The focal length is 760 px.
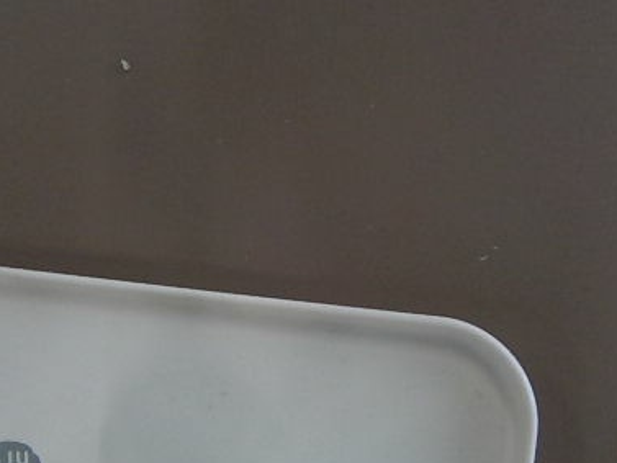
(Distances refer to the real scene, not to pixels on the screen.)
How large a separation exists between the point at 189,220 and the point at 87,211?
0.145 ft

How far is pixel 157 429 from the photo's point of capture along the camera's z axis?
0.291 metres

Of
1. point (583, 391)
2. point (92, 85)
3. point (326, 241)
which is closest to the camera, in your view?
point (583, 391)

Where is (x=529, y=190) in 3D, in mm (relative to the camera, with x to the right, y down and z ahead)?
(76, -14, 262)

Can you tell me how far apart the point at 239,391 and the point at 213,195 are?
0.248 feet

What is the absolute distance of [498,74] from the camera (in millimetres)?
267

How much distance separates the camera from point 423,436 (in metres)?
0.265

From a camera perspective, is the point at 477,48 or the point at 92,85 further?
the point at 92,85

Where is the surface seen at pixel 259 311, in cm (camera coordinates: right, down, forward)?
(-1.8, 3.0, 28.3)

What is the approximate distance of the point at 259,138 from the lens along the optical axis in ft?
0.946

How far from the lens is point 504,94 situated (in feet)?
0.873

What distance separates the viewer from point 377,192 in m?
0.276

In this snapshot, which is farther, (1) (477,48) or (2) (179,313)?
(2) (179,313)

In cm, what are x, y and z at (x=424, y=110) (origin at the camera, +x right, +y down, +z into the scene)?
(4.2, -4.3, 27.3)

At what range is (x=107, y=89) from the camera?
306 mm

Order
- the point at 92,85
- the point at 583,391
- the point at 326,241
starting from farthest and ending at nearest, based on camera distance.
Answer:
the point at 92,85
the point at 326,241
the point at 583,391

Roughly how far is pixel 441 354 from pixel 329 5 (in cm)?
13.4

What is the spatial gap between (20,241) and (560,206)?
0.212 metres

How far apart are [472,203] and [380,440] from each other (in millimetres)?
91

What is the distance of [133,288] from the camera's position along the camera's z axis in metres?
0.292

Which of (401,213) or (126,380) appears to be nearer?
(401,213)

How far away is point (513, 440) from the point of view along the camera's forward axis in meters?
0.256

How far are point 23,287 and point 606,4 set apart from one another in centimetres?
24.4
